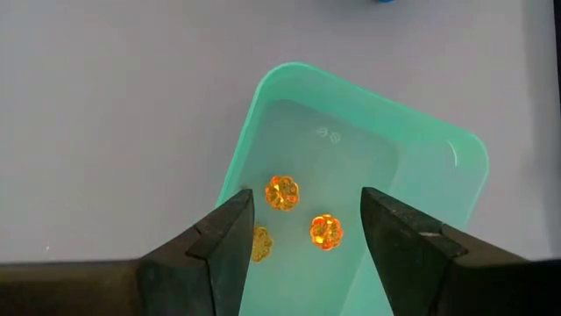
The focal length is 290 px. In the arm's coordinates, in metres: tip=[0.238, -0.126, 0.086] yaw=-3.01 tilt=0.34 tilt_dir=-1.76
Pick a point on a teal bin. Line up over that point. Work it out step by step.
Teal bin: at (412, 158)
Spot straight below the gripper: (282, 181)
Error right in the image ≈ 0.093 m
Error up in the image ≈ 0.015 m
Image right, in the arm's axes = (cos(yaw), sin(yaw)) = (cos(-3.01), sin(-3.01)) = (-0.991, -0.131)
Image up, in the arm's axes = (-sin(yaw), cos(yaw)) = (0.131, -0.991)
Move = error right × image right + error up × image up = 0.093 × (-0.991, -0.131) + 0.015 × (0.131, -0.991) = (-0.090, -0.027) m
Target = tip + move = (0.238, -0.126) + (-0.090, -0.027) = (0.148, -0.153) m
Length of the move = √((-0.090)² + (-0.027)²) = 0.094 m
Lined up before the move (within 0.02 m)? 0.094 ≥ 0.02, so no
